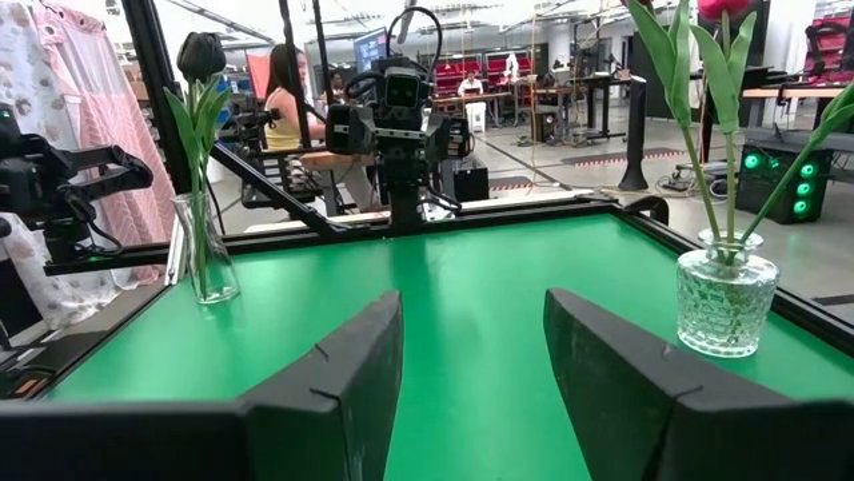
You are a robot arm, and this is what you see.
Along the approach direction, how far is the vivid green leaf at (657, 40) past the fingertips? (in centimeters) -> That'd be 27.9 cm.
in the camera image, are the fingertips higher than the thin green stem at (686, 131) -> No.
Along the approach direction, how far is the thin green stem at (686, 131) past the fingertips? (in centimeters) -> That'd be 26.3 cm.
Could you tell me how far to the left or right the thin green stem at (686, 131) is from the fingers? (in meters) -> I'd say 0.201 m to the right.
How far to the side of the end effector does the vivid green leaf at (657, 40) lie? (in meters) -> 0.172 m to the right, approximately.
